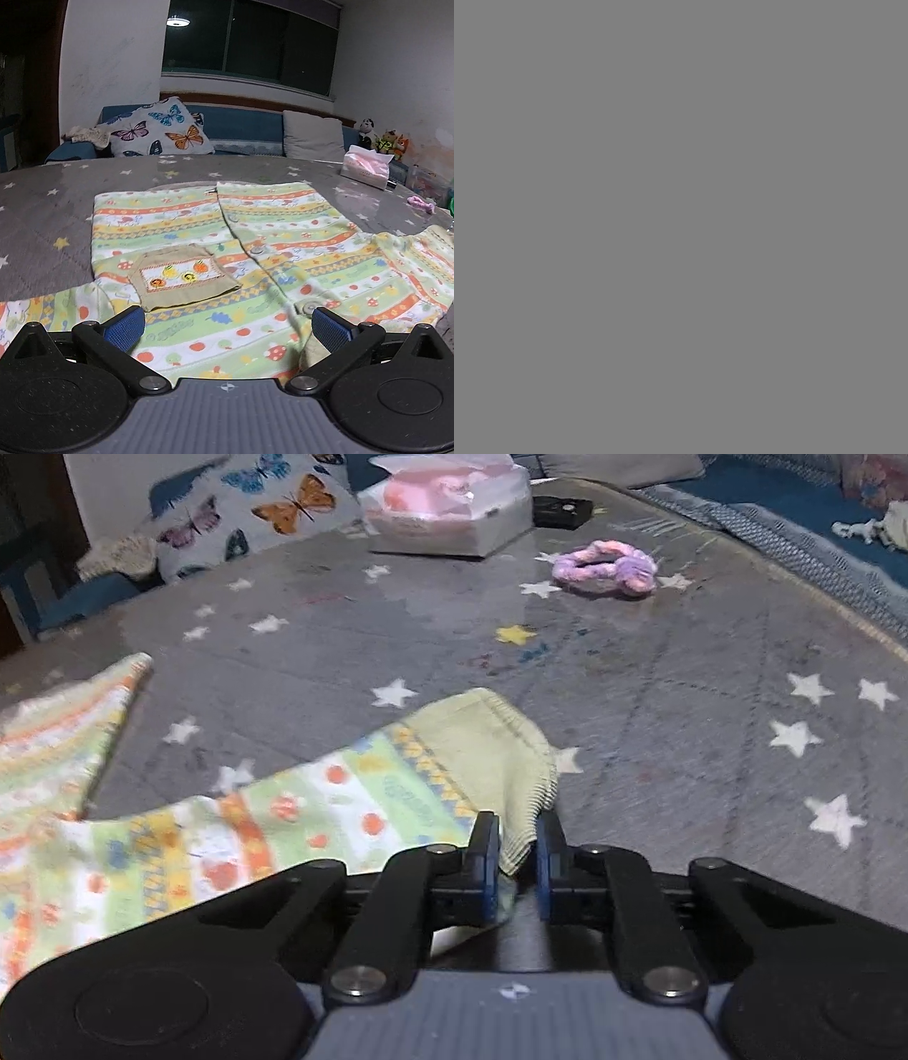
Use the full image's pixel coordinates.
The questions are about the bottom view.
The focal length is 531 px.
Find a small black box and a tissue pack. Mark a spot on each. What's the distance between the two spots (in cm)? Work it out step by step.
Small black box: at (561, 511), depth ≈ 42.9 cm
Tissue pack: at (448, 508), depth ≈ 37.6 cm
Difference across the image ≈ 9.0 cm
Depth difference = 42.9 - 37.6 = 5.3 cm
Distance = √(difference across the image² + depth difference²) = √(9.0² + 5.3²) = 10.4 cm
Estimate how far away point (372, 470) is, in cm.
164.7
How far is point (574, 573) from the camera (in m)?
0.318
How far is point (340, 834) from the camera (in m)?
0.179
